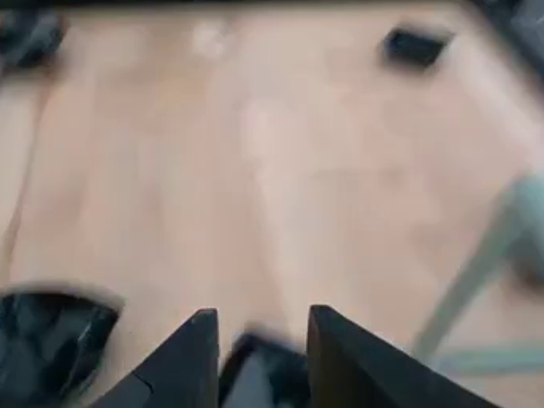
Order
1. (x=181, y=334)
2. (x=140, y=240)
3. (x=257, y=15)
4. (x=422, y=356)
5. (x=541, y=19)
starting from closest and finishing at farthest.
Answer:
(x=181, y=334), (x=422, y=356), (x=140, y=240), (x=257, y=15), (x=541, y=19)

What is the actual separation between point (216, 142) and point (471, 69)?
0.981ft

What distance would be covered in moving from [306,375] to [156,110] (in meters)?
0.294

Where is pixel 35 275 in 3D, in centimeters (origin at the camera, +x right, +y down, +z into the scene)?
(-16.5, 5.0, 34.0)

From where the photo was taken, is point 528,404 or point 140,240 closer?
point 528,404

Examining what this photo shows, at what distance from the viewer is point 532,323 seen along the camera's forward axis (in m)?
0.356

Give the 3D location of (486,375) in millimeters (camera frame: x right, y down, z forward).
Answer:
(129, 105, 323)

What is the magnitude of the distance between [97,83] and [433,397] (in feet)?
1.660

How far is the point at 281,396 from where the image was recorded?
292 millimetres

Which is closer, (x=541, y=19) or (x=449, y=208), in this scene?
(x=449, y=208)

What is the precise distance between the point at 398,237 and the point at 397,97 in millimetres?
189

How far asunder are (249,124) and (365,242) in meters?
0.163

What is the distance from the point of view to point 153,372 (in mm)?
71

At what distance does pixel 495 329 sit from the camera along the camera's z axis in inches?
13.75

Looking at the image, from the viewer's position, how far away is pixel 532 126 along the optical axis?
516 millimetres

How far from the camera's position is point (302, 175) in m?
0.439

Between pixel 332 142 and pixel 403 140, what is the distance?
0.213 ft

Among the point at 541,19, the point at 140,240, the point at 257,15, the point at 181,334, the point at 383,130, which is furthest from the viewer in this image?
the point at 541,19

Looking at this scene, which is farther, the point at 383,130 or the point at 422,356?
the point at 383,130

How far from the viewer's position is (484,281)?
25.1 centimetres

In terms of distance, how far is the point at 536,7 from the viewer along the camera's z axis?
2.733 meters

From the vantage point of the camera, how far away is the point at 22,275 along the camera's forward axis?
1.110 feet

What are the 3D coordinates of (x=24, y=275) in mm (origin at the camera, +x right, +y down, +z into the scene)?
(-173, 49, 339)
